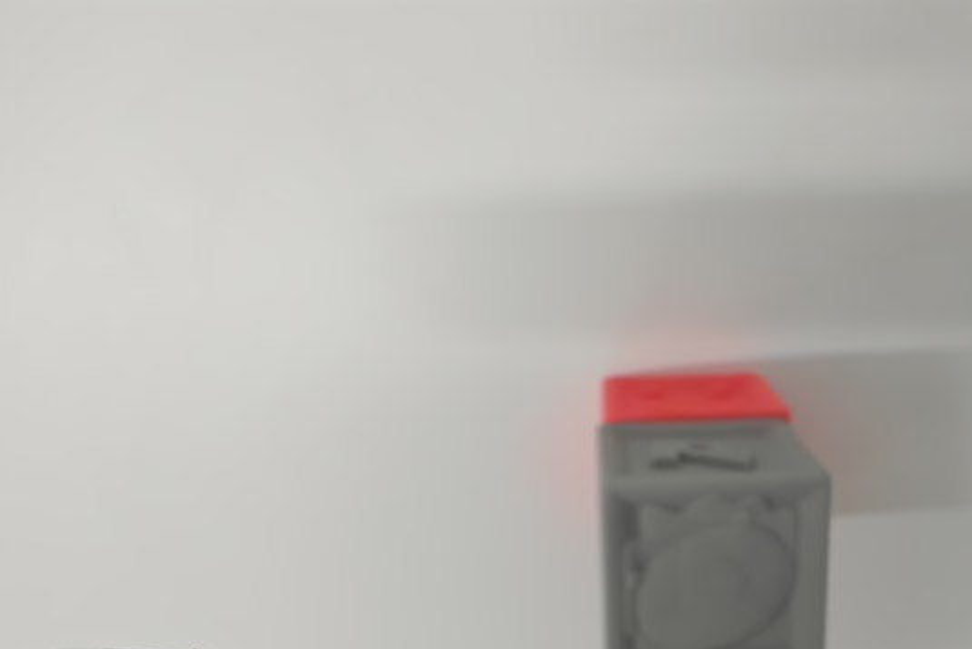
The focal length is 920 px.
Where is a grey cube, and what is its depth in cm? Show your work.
Location: (716, 508)
Endpoints: (605, 555), (827, 548)
Size in pixels = √((827 − 605)² + (555 − 548)²) = 222 px
True size ≈ 5.4 cm
Distance = focal length × true size ÷ size in pixels = 920 × 5.4 ÷ 222 = 22.4 cm
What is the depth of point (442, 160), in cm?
29.5
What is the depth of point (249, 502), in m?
0.325
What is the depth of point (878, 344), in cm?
31.2
